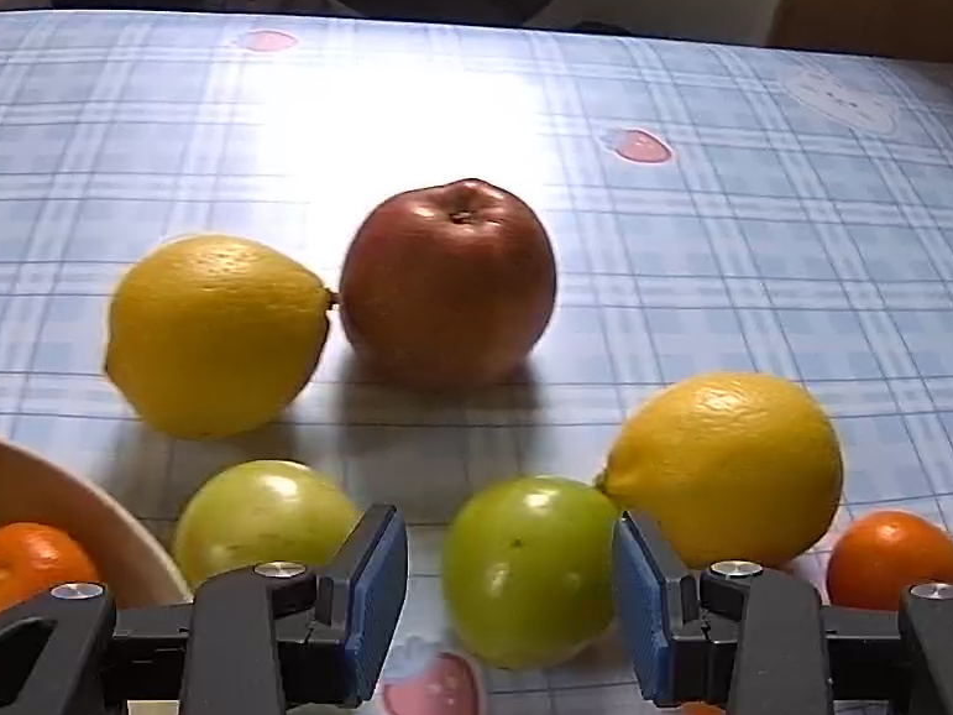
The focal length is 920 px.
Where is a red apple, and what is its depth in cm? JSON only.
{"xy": [450, 272], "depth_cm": 24.9}
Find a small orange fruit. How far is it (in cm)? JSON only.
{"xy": [25, 557], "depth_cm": 18.9}
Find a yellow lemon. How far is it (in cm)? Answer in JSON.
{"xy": [732, 457], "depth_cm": 22.0}
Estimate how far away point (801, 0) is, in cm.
58.8
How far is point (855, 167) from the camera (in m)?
0.404
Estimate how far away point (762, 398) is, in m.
0.228
